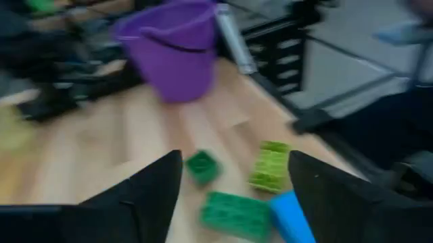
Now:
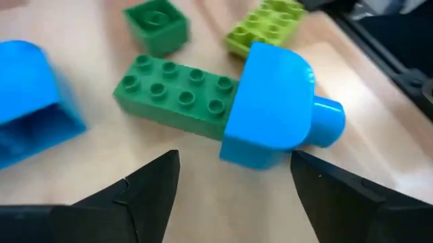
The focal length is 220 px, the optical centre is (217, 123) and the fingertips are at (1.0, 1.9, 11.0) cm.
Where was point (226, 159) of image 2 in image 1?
out of view
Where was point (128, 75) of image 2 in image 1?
[207, 206]
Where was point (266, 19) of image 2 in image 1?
[269, 160]
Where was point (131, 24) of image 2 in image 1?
[189, 170]
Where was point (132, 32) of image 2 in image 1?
[189, 172]
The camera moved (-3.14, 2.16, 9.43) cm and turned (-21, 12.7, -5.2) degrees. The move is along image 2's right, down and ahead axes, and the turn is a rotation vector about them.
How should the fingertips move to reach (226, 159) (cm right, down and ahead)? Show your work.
Match in image 1: out of view, so can't triangulate
Estimated depth ≈ 11.3 cm
Right of the camera = (x - centre x) * depth / focal length = (226 - 217) * 11.3 / 220 = 0.5 cm
Down from the camera = (y - centre y) * depth / focal length = (159 - 123) * 11.3 / 220 = 1.8 cm
Offset = (right, down, depth) - fingertips = (0.5, 1.8, 11.3) - (1.0, 1.9, 11.0) = (-0.5, -0.1, 0.3) cm
Would the fingertips close on that exact spot? yes
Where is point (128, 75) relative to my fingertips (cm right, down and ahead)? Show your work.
Match in image 1: (207, 206)
Lens distortion: small
Corrected for the turn = (207, 206) rotated by (21, -12.7, 5.2) degrees = (155, 120)
Disparity in y = 120 - 75 = 45 px
Pixels from centre = 120 - 123 = -3 px
Depth = (focal length * move down - pixels from centre * move ahead) / disparity = (220 * 2.16 - (-3) * 9.43) / 45 = (475.2 - (-28.29)) / 45 = 503.49 / 45 = 11.2 cm
Right of the camera = (x - centre x) * depth / focal length = (128 - 217) * 11.2 / 220 = -4.5 cm
Down from the camera = (y - centre y) * depth / focal length = (75 - 123) * 11.2 / 220 = -2.4 cm
Offset = (right, down, depth) - fingertips = (-4.5, -2.4, 11.2) - (1.0, 1.9, 11.0) = (-5.5, -4.3, 0.2) cm
Would the fingertips close on that exact spot? no
